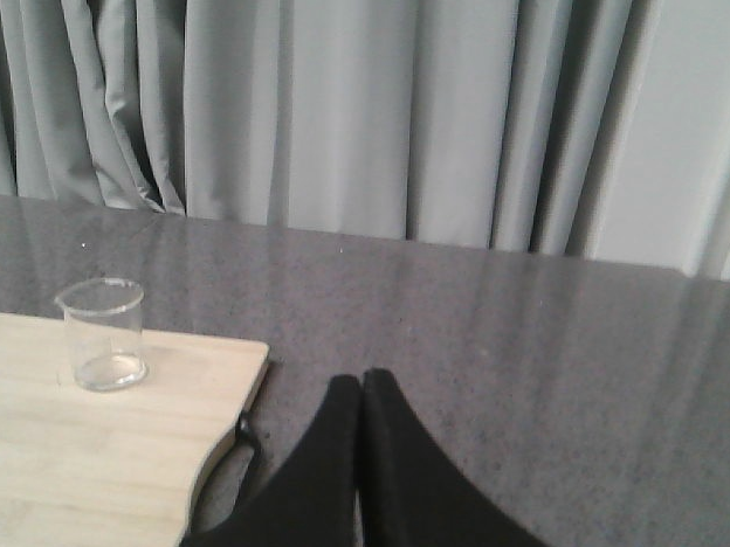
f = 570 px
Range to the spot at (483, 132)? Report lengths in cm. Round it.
69 cm
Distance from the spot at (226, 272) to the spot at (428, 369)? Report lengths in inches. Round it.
10 in
